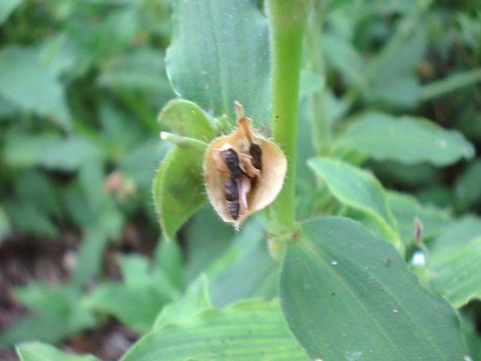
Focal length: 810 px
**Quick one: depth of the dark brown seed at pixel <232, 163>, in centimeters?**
7.1 cm.

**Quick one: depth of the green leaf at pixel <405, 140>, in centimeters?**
12.5 cm.

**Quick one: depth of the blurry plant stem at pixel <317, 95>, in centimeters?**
11.8 cm.

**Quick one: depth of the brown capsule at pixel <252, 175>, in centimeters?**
7.2 cm.

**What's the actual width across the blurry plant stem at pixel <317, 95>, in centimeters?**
0.3 cm.

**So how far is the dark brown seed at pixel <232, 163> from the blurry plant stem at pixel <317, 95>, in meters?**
0.050 m.

